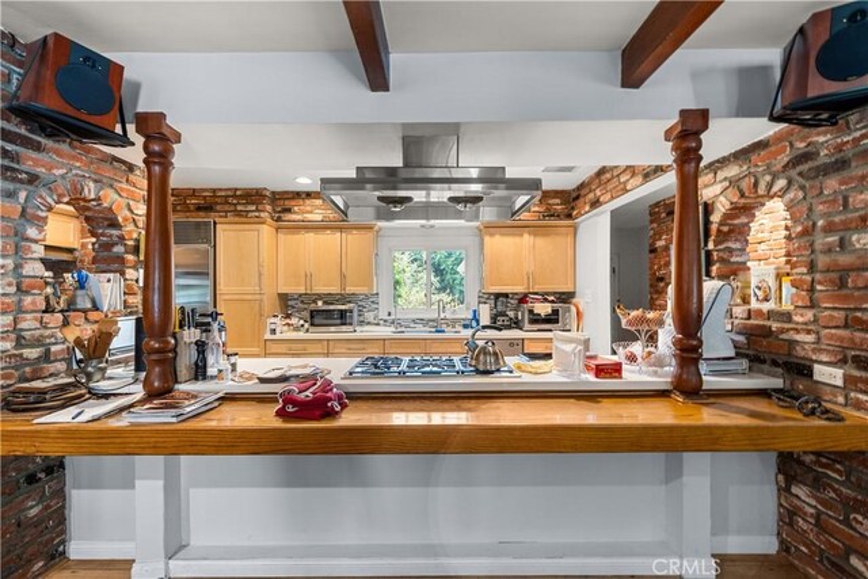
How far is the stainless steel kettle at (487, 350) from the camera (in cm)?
226.6
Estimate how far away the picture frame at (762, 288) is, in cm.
234.8
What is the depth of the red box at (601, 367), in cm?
213.7
